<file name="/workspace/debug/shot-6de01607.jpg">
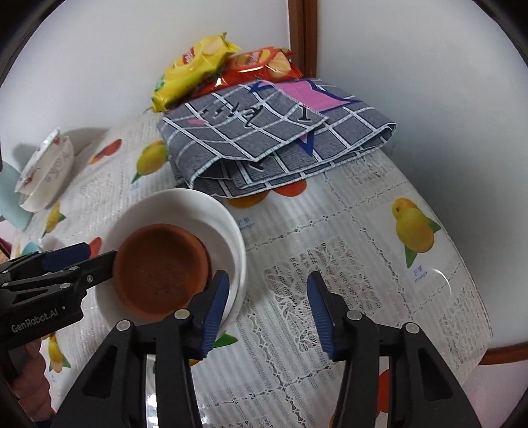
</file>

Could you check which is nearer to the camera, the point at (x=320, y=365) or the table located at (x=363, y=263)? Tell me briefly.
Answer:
The point at (x=320, y=365), I think.
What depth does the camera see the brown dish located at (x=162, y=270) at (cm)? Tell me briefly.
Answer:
The brown dish located at (x=162, y=270) sits about 12.5 cm away.
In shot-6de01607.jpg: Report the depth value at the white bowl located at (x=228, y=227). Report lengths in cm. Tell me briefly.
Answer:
Roughly 12.9 cm.
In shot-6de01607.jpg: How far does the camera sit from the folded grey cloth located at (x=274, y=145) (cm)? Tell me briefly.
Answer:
Its depth is about 19.0 cm.
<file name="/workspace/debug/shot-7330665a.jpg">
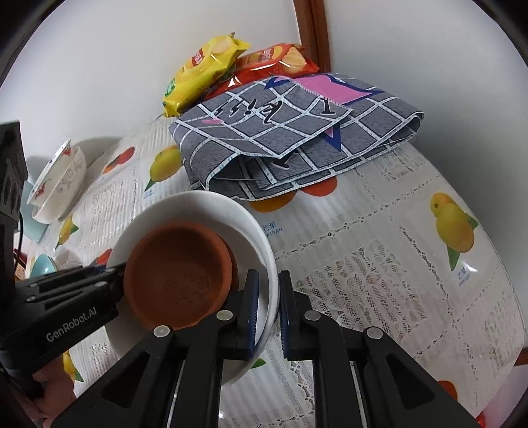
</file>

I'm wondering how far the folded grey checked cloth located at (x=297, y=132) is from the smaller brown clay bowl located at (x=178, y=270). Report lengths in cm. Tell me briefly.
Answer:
Around 15.7 cm.
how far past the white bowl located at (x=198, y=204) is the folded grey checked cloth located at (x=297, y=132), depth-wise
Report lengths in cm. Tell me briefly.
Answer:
Approximately 5.1 cm.
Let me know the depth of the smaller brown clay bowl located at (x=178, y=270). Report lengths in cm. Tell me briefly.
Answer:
Its depth is about 13.0 cm.
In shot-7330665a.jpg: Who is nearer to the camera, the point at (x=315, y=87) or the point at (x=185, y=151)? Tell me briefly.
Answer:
I'd say the point at (x=185, y=151).
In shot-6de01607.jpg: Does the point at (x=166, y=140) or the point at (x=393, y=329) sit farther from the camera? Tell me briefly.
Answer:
That would be the point at (x=166, y=140).
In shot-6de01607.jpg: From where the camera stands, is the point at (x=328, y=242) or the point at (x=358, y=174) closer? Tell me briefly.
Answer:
It's the point at (x=328, y=242).
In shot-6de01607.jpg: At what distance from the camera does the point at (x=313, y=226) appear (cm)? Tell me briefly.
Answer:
18.1 cm, roughly.
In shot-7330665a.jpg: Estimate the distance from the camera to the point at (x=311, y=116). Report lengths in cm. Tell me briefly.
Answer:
It's roughly 19.4 cm from the lens.
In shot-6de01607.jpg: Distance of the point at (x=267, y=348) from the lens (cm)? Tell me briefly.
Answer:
Looks like 13.6 cm.
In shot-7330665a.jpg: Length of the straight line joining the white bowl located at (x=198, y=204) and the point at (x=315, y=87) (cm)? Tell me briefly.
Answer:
About 20.6 cm apart.
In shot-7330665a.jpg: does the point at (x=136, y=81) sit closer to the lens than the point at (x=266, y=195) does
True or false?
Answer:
false
